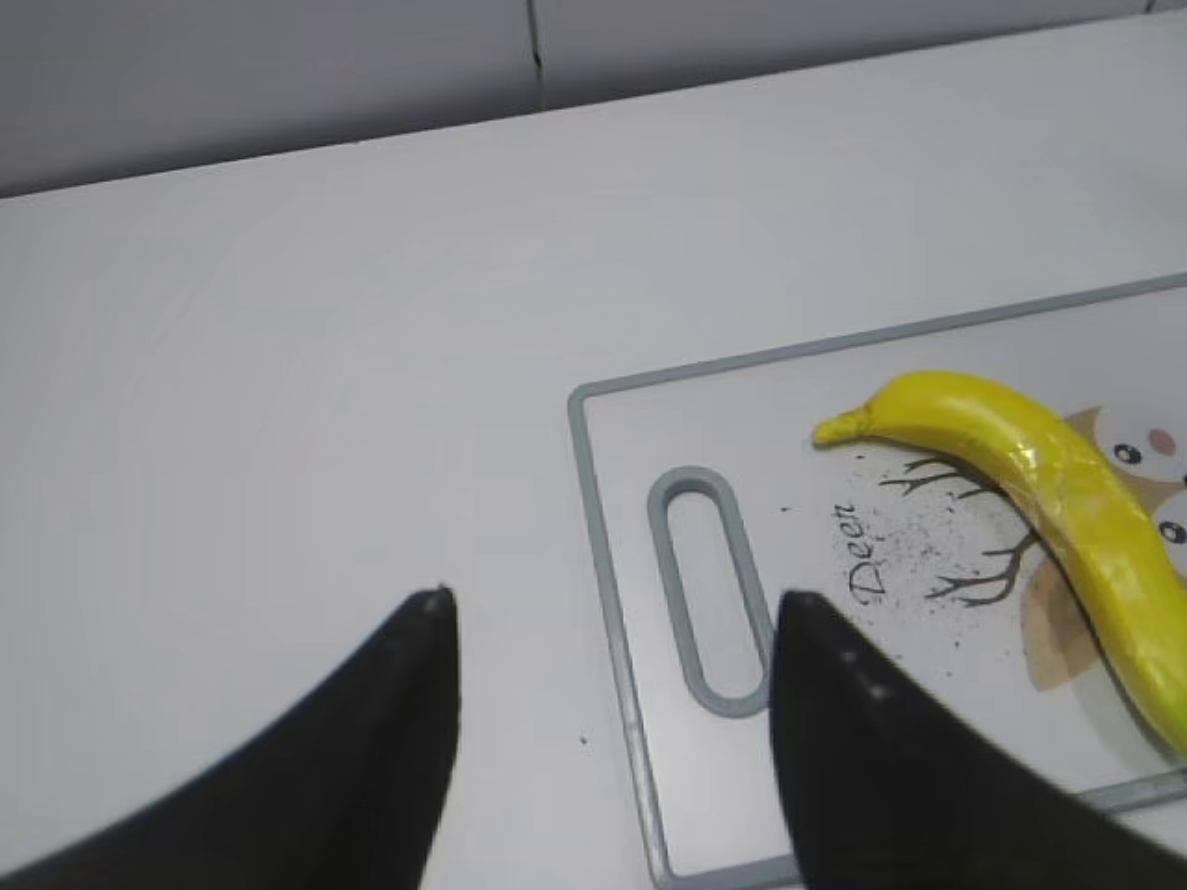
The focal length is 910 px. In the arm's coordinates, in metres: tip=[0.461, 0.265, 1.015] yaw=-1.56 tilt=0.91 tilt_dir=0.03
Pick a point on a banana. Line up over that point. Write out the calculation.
Banana: pixel (998, 431)
Where the gripper would land: (620, 868)
Offset right in the picture: about 0.160 m
Offset up in the picture: about 0.163 m
Picture right, in the arm's axes = (cos(yaw), sin(yaw)) = (cos(-1.56), sin(-1.56)) = (0.011, -1.000)
Picture up, in the arm's axes = (-sin(yaw), cos(yaw)) = (1.000, 0.011)
Move = offset right * picture right + offset up * picture up = 0.160 * (0.011, -1.000) + 0.163 * (1.000, 0.011) = (0.165, -0.158) m
Target = tip + move = (0.461, 0.265) + (0.165, -0.158) = (0.626, 0.107) m
Distance to move = sqrt(0.165^2 + (-0.158)^2) = 0.228 m
Lined up already (within 0.02 m)? 0.228 >= 0.02, so no
